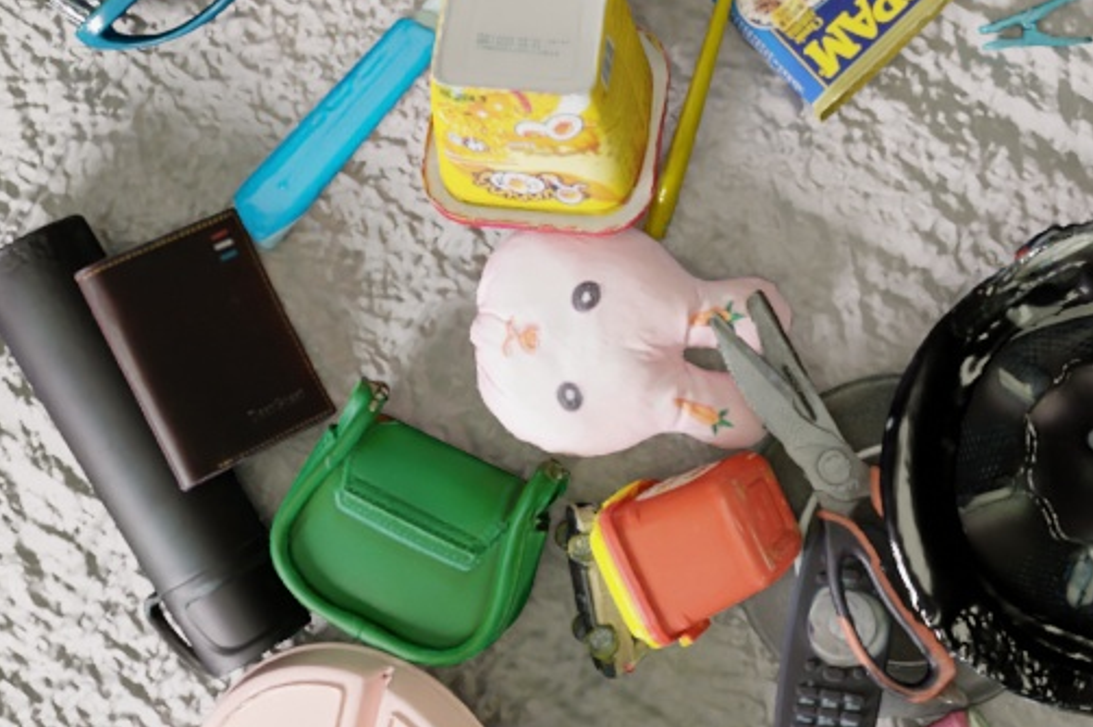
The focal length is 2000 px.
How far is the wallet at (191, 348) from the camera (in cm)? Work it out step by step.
Opposite edges: (153, 240), (260, 452)
Physical size ≈ 12.1 cm
Size in pixels = sqrt((260 - 153)^2 + (452 - 240)^2) = 237 px
Depth = focal length * physical size / size in pixels = 2000 * 12.1 / 237 = 102.1 cm
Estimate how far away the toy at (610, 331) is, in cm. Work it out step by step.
Opposite edges: (469, 324), (789, 323)
Physical size ≈ 16.1 cm
Size in pixels = sqrt((789 - 469)^2 + (324 - 323)^2) = 320 px
Depth = focal length * physical size / size in pixels = 2000 * 16.1 / 320 = 100.6 cm
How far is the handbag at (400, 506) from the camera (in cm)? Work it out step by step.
Opposite edges: (294, 479), (532, 587)
Physical size ≈ 13.3 cm
Size in pixels = sqrt((532 - 294)^2 + (587 - 479)^2) = 261 px
Depth = focal length * physical size / size in pixels = 2000 * 13.3 / 261 = 101.9 cm
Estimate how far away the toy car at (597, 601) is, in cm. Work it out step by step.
Opposite edges: (565, 504), (627, 674)
Physical size ≈ 9.2 cm
Size in pixels = sqrt((627 - 565)^2 + (674 - 504)^2) = 181 px
Depth = focal length * physical size / size in pixels = 2000 * 9.2 / 181 = 101.7 cm
